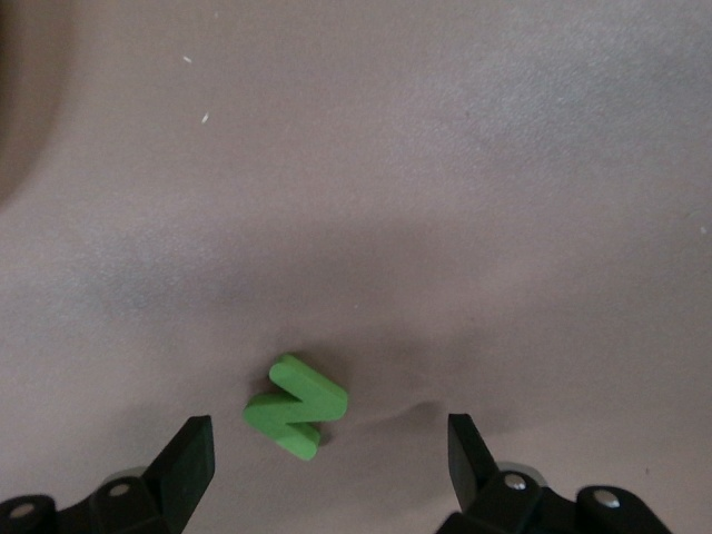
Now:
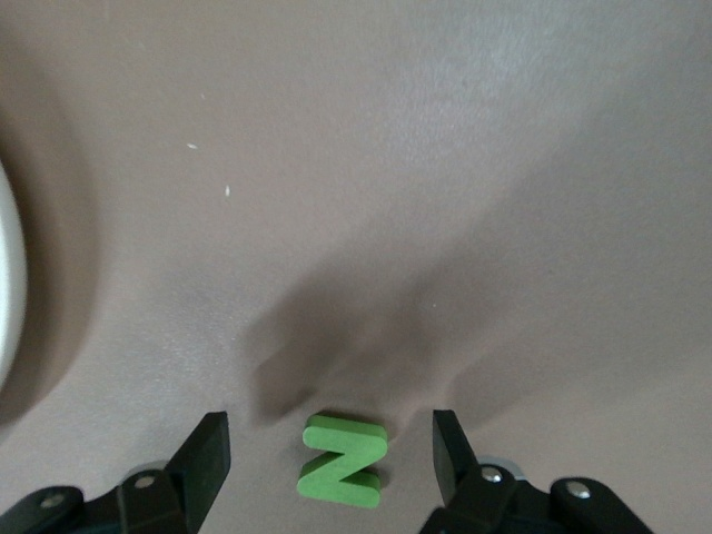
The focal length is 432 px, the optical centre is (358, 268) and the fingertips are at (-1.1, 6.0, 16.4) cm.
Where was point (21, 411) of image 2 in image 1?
out of view
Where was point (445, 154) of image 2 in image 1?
[423, 171]
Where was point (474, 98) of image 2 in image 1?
[470, 131]
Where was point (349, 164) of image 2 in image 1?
[331, 142]
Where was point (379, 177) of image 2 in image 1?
[354, 167]
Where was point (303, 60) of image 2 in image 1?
[327, 23]
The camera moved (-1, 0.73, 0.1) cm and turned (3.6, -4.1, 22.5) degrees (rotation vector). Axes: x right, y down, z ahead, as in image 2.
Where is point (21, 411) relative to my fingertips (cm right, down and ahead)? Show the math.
Match in image 1: out of view, so can't triangulate
Estimated depth ≈ 17.5 cm
Right of the camera = (x - centre x) · depth / focal length = (21 - 358) · 17.5 / 432 = -13.7 cm
Down from the camera = (y - centre y) · depth / focal length = (411 - 268) · 17.5 / 432 = 5.8 cm
Offset = (right, down, depth) - fingertips = (-13.7, 5.8, 17.5) - (-1.1, 6.0, 16.4) = (-12.6, -0.2, 1.1) cm
Between the fingers? no
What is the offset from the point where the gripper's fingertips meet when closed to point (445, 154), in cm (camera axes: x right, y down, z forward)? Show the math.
Match in image 1: (423, 171)
Lens distortion: small
Corrected for the turn = (423, 171) rotated by (-3.6, 4.1, -22.5) degrees = (416, 174)
Disparity in x = 416 - 445 = -29 px
Pixels from centre = 416 - 358 = 58 px
Depth = (focal length · move right - pixels from centre · move ahead) / disparity = (432 · (-1) - 58 · 0.1) / (-29) = (-432 - 5.8) / (-29) = -437.8 / (-29) = 15.1 cm
Right of the camera = (x - centre x) · depth / focal length = (445 - 358) · 15.1 / 432 = 3.0 cm
Down from the camera = (y - centre y) · depth / focal length = (154 - 268) · 15.1 / 432 = -4.0 cm
Offset = (right, down, depth) - fingertips = (3.0, -4.0, 15.1) - (-1.1, 6.0, 16.4) = (4.1, -10.0, -1.3) cm
Between the fingers? no
